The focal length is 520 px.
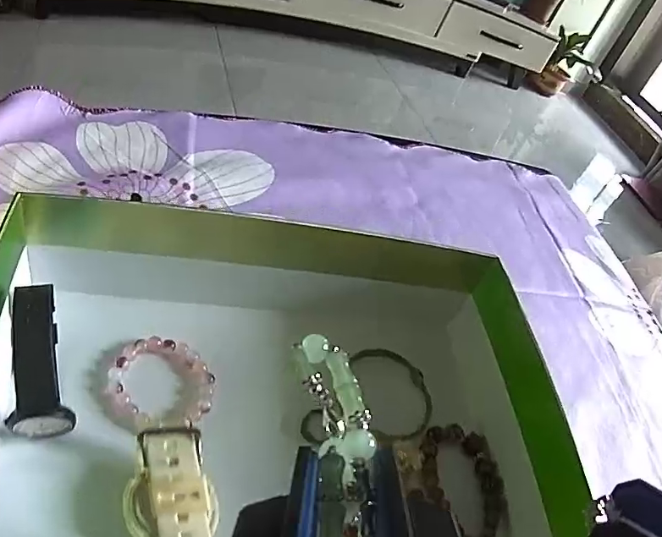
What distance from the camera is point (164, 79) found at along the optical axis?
1329 mm

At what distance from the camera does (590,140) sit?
2.214 meters

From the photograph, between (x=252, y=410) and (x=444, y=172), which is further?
(x=444, y=172)

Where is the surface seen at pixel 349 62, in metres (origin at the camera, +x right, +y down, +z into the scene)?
(0.062, -0.744, 1.768)

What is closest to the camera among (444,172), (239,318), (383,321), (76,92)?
(239,318)

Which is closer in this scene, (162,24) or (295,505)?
(295,505)

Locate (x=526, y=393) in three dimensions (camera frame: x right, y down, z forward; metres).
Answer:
(0.107, 0.066, 0.263)

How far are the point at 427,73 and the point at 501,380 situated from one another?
1895 millimetres

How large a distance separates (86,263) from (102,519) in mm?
134

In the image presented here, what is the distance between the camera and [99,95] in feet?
3.935

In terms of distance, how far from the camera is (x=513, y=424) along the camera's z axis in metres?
0.270

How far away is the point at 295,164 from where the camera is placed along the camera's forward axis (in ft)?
1.422

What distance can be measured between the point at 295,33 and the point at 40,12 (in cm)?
90.6

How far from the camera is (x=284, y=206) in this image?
0.390 meters

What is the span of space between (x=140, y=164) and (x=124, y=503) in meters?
0.256

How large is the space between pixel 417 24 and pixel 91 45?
1.160 meters

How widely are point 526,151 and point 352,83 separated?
0.683 metres

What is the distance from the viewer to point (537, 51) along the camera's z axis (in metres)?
2.022

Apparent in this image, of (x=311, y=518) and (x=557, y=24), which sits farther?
(x=557, y=24)

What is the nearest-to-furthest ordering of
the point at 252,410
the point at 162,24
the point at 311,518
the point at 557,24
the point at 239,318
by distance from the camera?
the point at 311,518, the point at 252,410, the point at 239,318, the point at 162,24, the point at 557,24

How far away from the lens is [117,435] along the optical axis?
230mm

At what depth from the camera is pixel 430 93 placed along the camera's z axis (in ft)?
5.984

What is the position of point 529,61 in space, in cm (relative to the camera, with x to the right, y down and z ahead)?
(86.3, -94.0, 206.3)
